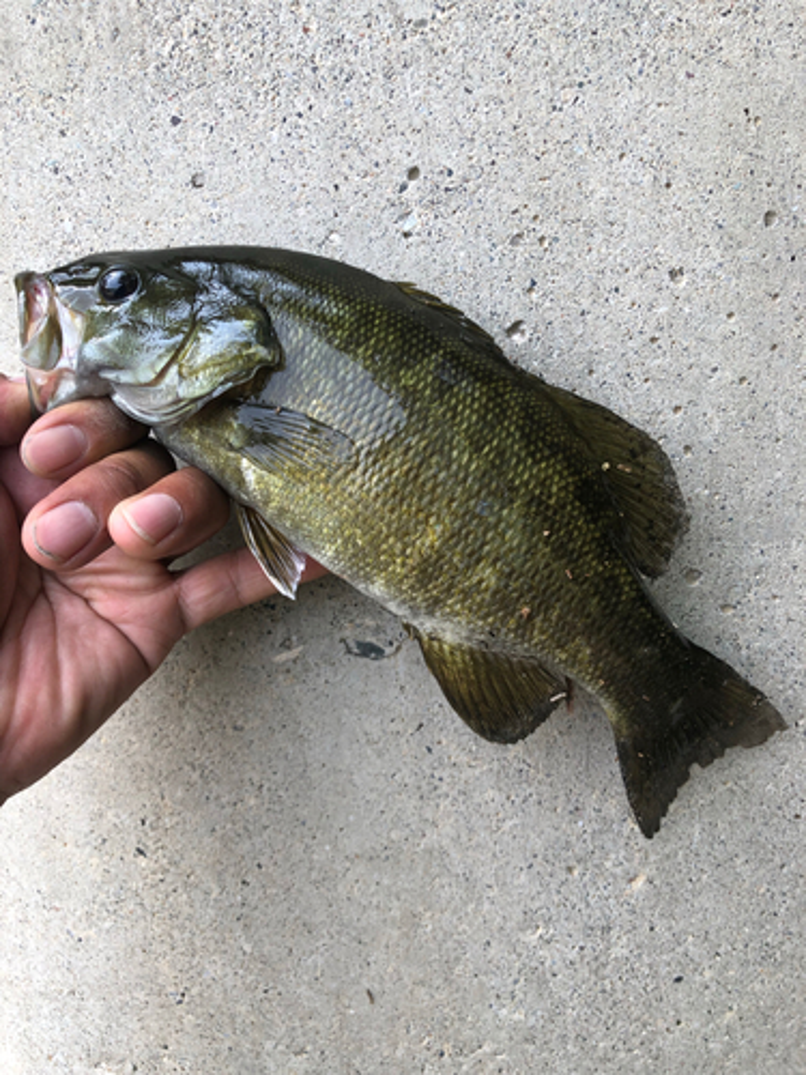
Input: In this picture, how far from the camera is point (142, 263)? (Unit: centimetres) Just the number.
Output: 23.6
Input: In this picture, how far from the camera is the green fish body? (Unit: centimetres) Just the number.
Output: 22.9
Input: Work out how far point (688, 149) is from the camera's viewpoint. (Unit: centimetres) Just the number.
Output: 28.8
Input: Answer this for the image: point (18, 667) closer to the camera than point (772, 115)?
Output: yes
